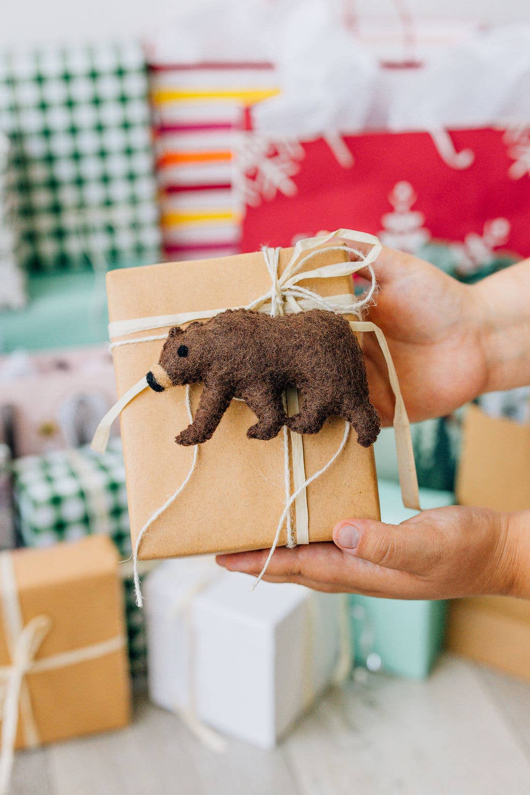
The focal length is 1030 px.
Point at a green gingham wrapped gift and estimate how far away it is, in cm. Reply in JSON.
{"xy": [79, 514], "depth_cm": 92.0}
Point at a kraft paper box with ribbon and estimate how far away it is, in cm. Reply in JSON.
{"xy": [233, 462], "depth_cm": 57.0}
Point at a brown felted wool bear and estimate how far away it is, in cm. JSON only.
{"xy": [269, 371], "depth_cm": 53.8}
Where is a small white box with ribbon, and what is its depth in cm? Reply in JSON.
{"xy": [240, 649], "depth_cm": 90.5}
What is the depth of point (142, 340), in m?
0.571
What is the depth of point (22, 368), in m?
0.953
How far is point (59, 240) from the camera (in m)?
1.100
